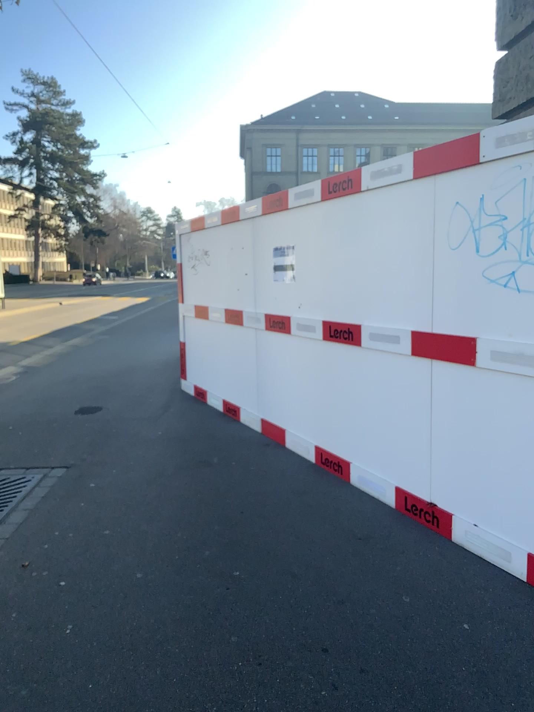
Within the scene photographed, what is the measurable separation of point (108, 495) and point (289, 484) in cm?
124

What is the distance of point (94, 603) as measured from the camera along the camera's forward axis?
2.73m

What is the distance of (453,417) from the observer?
127 inches

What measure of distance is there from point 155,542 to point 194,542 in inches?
8.6

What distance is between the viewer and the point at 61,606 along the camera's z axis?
8.92 feet

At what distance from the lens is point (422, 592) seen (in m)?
2.73

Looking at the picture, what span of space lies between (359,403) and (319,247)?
1.18 m

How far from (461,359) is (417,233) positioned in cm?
77

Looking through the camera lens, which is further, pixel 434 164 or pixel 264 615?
pixel 434 164

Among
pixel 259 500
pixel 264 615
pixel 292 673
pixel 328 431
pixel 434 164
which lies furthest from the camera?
pixel 328 431

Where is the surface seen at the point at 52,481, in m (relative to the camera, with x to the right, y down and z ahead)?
(-1.56, 0.97, 4.35)

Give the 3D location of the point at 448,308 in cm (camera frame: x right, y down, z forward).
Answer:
(98, -21, 319)

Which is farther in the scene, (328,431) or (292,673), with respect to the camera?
(328,431)

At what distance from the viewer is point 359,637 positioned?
2.42 metres

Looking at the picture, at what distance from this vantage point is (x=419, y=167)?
128 inches

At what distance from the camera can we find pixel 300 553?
3.14 meters

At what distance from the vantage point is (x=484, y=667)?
222 centimetres

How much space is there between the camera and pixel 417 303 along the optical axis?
3.43m

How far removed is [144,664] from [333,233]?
9.60 feet

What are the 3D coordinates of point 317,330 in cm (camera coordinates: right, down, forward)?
(39, -13, 449)

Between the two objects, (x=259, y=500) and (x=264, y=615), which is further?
(x=259, y=500)

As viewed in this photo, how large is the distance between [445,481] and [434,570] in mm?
545

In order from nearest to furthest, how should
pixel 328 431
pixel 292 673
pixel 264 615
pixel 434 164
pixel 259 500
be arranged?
pixel 292 673
pixel 264 615
pixel 434 164
pixel 259 500
pixel 328 431
